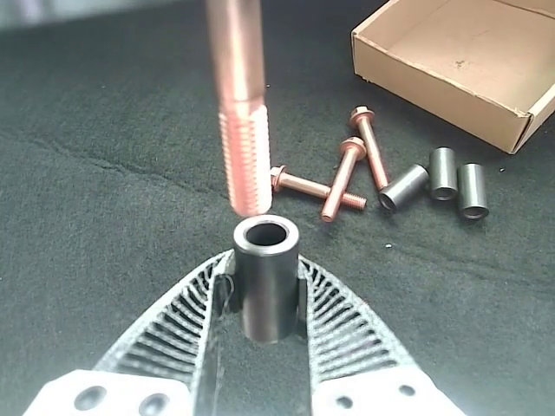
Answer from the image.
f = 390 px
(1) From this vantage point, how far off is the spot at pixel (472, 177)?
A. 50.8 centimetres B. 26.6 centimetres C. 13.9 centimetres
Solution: B
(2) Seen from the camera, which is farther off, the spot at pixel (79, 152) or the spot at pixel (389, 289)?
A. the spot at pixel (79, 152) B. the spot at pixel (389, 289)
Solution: A
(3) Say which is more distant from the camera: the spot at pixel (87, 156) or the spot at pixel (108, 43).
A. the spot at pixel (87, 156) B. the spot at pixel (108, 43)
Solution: B
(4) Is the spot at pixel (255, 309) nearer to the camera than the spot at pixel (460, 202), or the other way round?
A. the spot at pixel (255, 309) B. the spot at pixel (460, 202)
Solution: A
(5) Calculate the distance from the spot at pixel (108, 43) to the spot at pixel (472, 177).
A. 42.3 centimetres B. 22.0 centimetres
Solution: A
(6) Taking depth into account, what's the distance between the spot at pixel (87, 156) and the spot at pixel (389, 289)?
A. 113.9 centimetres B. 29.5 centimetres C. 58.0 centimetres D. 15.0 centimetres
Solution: B
